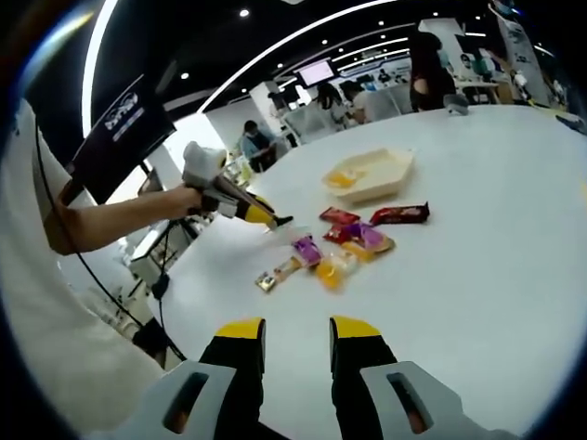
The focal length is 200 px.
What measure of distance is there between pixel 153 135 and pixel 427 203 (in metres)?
0.93

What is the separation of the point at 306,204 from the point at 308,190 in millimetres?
78

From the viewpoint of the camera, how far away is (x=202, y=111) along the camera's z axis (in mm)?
4233

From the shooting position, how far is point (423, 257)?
194mm

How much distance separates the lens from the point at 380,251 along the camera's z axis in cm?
24.0

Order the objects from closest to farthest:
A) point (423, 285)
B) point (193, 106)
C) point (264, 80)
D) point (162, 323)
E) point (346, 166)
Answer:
1. point (423, 285)
2. point (162, 323)
3. point (346, 166)
4. point (193, 106)
5. point (264, 80)

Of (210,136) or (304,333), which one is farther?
(210,136)

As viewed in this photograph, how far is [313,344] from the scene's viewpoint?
0.18 m

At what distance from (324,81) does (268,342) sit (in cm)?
306.2

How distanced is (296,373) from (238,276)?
0.23 metres

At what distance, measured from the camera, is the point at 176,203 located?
313 millimetres

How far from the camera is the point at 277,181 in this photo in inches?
29.50

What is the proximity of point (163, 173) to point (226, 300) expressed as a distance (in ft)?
14.81

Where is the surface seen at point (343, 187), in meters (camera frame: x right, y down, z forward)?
(0.109, -0.071, 0.420)

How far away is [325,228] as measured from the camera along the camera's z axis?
0.34 m

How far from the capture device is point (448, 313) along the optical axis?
0.13 meters

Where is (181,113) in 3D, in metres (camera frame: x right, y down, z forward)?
(-2.838, -2.718, 3.869)

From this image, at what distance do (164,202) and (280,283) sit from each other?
0.829 ft

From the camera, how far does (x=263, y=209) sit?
0.34 m

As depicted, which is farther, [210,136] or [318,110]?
[210,136]

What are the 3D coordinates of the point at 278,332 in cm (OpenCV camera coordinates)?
(-1.9, 13.6, 21.0)

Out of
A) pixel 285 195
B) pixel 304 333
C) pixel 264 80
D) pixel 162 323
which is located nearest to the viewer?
pixel 304 333
